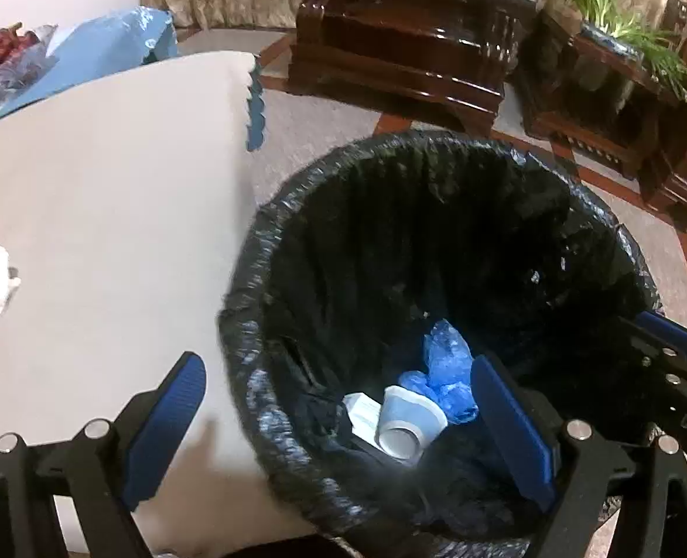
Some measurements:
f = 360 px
Camera distance of the surface at (344, 194)?
About 10.9 inches.

Determine whether the surface at (277, 362) or the surface at (379, 392) is closer to the camera.
The closer one is the surface at (277, 362).

Does the surface at (484, 279) fall at a range of less than 6 inches from the camera?
No

I need to know: is the surface at (532, 287) nearer the camera than the surface at (93, 394) is?
No

